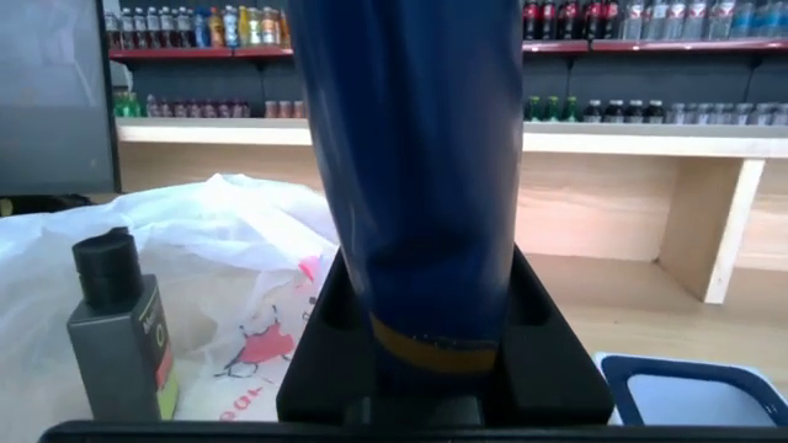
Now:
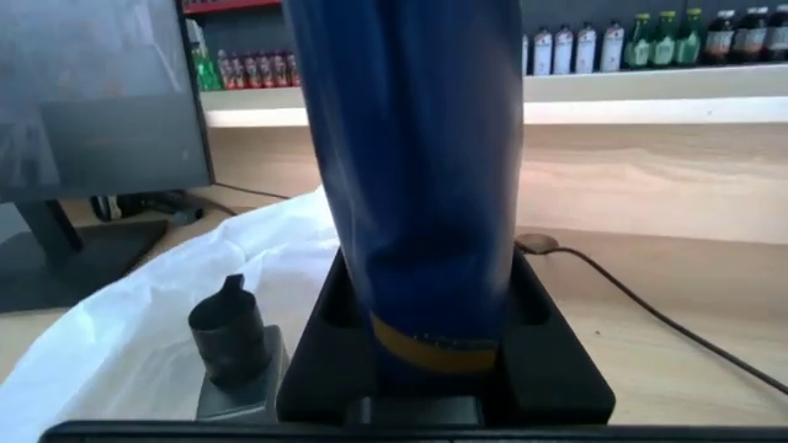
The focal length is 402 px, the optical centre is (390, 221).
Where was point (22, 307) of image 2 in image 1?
out of view
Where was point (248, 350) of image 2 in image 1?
[122, 275]
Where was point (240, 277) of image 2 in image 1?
[124, 228]
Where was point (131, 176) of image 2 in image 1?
[33, 180]
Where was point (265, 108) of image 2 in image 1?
[175, 126]
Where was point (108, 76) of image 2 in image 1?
[23, 87]
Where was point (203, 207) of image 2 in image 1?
hidden
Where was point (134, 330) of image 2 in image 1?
[21, 254]
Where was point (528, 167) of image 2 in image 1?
hidden
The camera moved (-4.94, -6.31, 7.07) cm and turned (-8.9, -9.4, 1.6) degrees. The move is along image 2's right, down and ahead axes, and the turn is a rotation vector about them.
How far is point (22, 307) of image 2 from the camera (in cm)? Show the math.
Same point in image 1: out of view, so can't triangulate
Depth ≈ 44.3 cm
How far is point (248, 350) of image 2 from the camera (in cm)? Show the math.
Same point in image 1: (122, 275)
Lens distortion: small
With the camera's turn undone = (122, 275) rotated by (8.9, 9.4, -1.6) degrees = (211, 216)
Disparity in y = 216 - 350 = -134 px
Pixels from centre = 216 - 221 = -5 px
Depth = (focal length * move down - pixels from centre * move ahead) / disparity = (402 * (-6.31) - (-5) * 7.07) / (-134) = (-2536.62 - (-35.35)) / (-134) = -2501.27 / (-134) = 18.7 cm
